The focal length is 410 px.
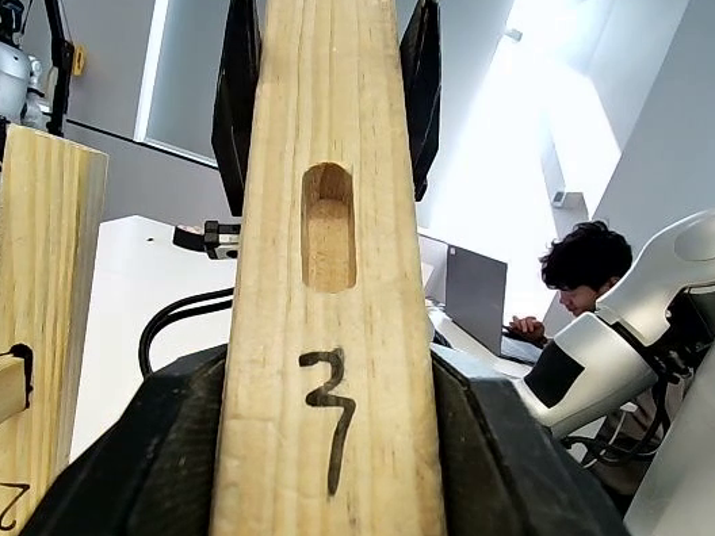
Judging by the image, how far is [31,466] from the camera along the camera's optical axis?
154mm

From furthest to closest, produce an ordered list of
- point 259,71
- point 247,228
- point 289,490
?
point 259,71, point 247,228, point 289,490

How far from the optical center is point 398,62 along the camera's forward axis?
0.386 feet

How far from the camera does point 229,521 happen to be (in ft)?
0.20

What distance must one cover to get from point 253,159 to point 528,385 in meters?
0.33

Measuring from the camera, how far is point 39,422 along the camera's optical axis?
0.15 m

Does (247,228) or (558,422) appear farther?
(558,422)

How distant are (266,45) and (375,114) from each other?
38 mm

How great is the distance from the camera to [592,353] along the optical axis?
0.32 meters

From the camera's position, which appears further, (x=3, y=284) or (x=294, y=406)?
(x=3, y=284)

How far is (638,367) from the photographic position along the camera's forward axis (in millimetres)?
309

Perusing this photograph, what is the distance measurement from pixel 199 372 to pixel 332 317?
2.7 cm

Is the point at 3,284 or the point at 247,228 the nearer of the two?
the point at 247,228

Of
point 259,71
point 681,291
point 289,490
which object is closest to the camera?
point 289,490

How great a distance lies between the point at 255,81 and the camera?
126 mm

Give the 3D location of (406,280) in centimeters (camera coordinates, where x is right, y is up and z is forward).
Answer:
(1.0, -0.3, 8.6)

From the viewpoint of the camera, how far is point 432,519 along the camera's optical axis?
0.06 meters

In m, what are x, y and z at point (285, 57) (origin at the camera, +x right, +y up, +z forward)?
(-0.019, 0.054, 0.115)

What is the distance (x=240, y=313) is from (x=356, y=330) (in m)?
0.02

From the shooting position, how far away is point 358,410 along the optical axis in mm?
70

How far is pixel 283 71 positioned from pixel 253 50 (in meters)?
0.02

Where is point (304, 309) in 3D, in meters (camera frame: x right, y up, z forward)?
(-0.011, -0.008, 0.080)
